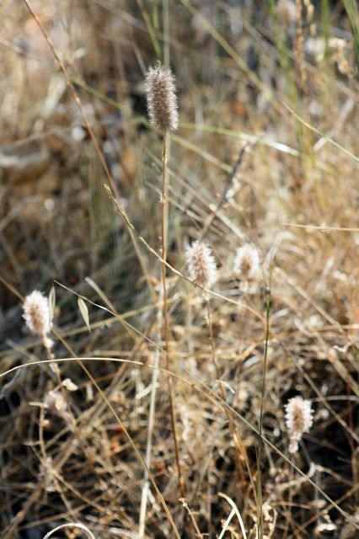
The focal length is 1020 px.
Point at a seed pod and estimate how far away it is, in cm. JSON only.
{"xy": [162, 98], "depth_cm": 55.0}
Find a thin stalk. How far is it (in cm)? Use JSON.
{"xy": [166, 309], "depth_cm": 60.1}
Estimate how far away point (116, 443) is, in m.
0.766
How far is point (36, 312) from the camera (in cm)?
61.5
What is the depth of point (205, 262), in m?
0.581
